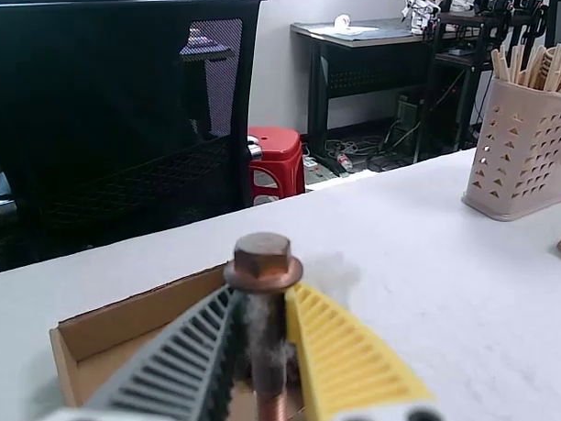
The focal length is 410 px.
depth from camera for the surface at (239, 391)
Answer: ~31.0 centimeters
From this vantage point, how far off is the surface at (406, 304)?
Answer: ~38.7 centimeters
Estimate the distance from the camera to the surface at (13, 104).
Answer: ~62.5 centimeters
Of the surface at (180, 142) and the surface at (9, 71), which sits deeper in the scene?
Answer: The surface at (180, 142)
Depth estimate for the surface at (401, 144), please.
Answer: ~219.6 centimeters
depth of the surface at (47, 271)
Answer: ~44.1 centimeters
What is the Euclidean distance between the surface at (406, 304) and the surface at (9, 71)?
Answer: ~62.1 centimeters
